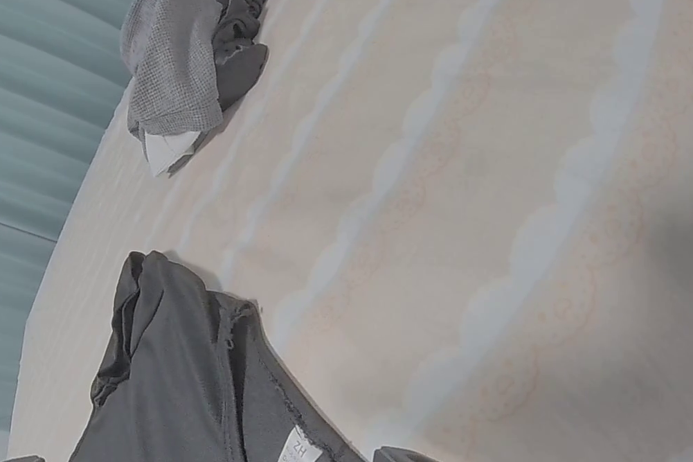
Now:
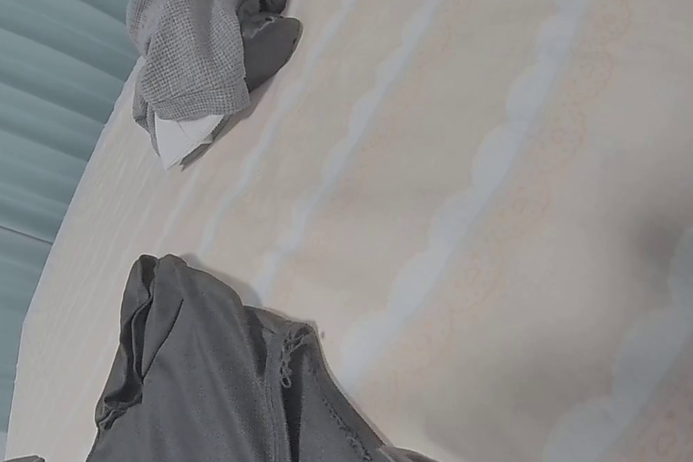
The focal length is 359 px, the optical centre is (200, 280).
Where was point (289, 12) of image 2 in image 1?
[260, 38]
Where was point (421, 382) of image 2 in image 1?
[326, 342]
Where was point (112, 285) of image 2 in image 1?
[108, 280]
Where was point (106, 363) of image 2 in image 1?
[101, 347]
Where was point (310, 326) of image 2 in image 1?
[252, 303]
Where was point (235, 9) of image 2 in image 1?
[210, 38]
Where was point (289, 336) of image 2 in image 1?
[234, 311]
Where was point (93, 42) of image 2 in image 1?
[93, 50]
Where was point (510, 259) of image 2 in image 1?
[391, 246]
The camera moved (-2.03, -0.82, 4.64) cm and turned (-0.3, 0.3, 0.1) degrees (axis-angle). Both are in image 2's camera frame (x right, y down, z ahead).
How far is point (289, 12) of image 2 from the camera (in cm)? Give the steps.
Match in image 1: (260, 38)
Lens distortion: too large to triangulate
Depth ≈ 26.3 cm
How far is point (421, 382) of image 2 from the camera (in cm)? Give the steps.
Match in image 1: (326, 342)
Lens distortion: too large to triangulate
Depth ≈ 10.9 cm
